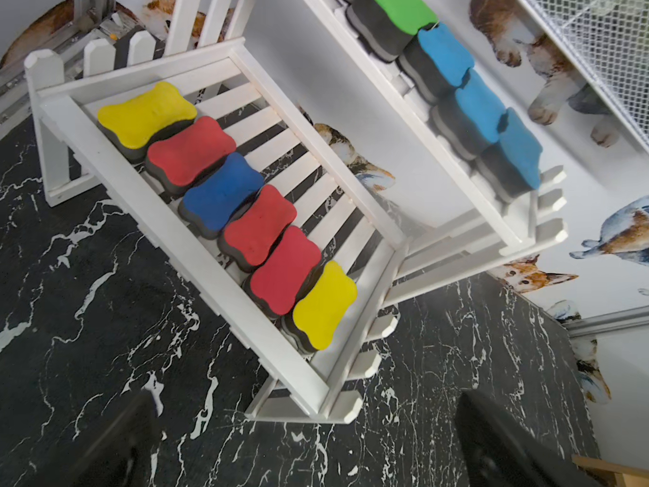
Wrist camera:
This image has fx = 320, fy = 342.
- Would you mind estimating how wide the blue eraser at pixel column 211, row 200 is?
(A) 4.8 cm (B) 3.1 cm
- (B)
- In the real world, how long is the blue eraser at pixel column 211, row 200?
(A) 6.6 cm (B) 13.0 cm
- (A)
